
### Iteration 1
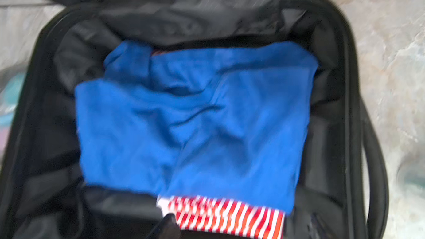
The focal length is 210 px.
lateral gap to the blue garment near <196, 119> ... 1.9 inches to the left
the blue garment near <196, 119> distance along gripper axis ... 6.2 inches

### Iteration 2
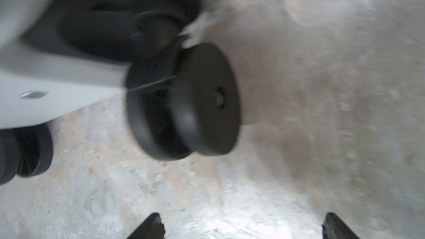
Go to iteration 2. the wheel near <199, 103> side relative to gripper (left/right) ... left
